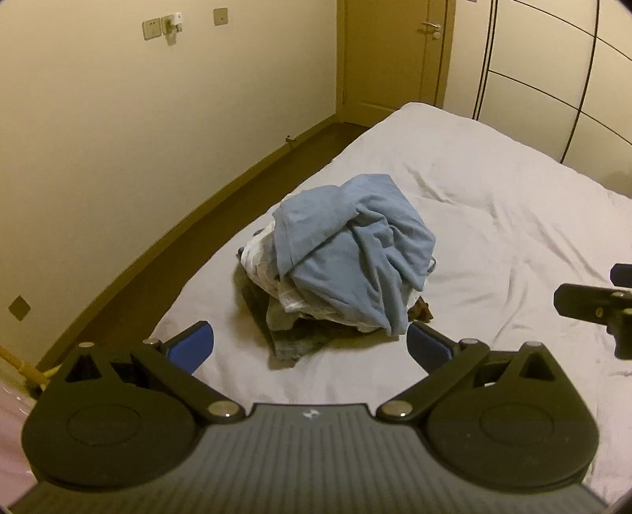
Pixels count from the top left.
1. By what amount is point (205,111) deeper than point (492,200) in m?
0.56 metres
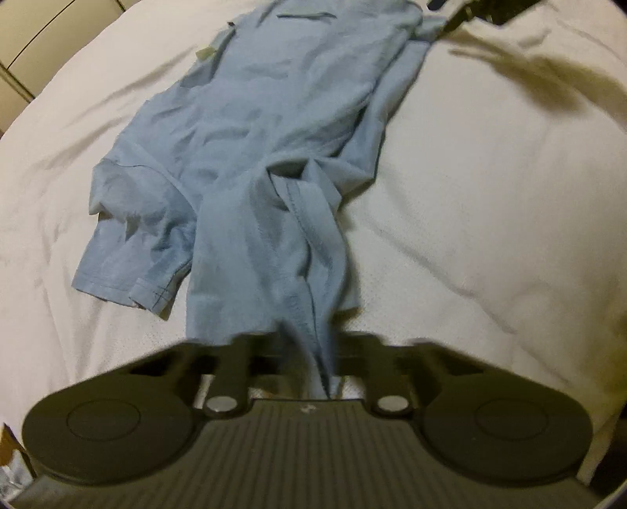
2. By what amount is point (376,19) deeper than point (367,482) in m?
0.22 metres
